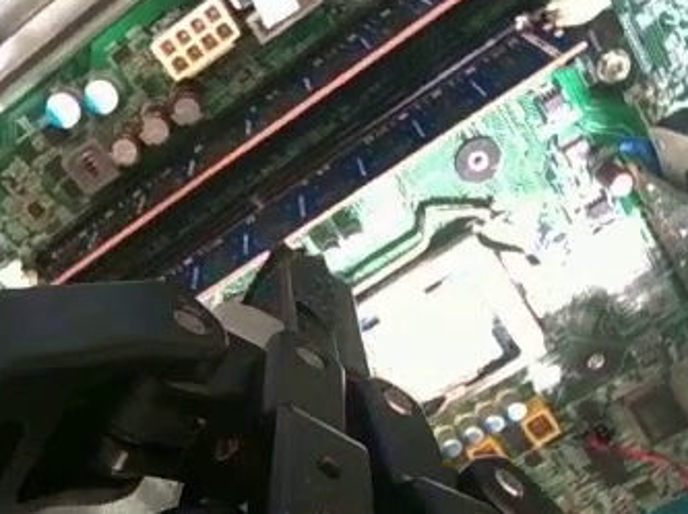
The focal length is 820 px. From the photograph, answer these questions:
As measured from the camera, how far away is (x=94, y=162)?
0.199 metres

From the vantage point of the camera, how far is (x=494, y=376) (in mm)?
241

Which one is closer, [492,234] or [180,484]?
[180,484]

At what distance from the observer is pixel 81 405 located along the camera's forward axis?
99 mm

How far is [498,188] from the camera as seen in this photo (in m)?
0.223

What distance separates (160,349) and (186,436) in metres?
0.015

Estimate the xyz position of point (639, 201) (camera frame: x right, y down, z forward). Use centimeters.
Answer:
(7.9, -1.5, 23.0)

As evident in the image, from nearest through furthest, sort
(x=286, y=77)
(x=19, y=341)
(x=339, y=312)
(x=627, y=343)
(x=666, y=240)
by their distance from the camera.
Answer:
(x=19, y=341), (x=339, y=312), (x=286, y=77), (x=666, y=240), (x=627, y=343)

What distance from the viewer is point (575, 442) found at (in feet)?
0.860

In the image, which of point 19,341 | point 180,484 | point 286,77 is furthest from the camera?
point 286,77

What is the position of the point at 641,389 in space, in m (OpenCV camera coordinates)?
(0.091, 0.041, 0.255)

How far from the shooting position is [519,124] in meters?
0.217

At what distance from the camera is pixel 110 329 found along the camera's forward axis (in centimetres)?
9.6

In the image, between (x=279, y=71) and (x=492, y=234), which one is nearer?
(x=279, y=71)

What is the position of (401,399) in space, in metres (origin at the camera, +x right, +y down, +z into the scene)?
(0.009, 0.022, 0.126)

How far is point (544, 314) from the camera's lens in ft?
0.788

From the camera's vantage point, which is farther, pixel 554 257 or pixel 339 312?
pixel 554 257

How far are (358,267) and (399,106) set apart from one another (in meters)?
0.047

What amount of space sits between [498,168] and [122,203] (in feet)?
0.320

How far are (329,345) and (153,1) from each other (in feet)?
0.344

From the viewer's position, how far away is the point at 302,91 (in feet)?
0.595

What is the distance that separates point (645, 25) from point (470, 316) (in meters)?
0.085

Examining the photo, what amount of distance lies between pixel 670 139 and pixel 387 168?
0.208 ft
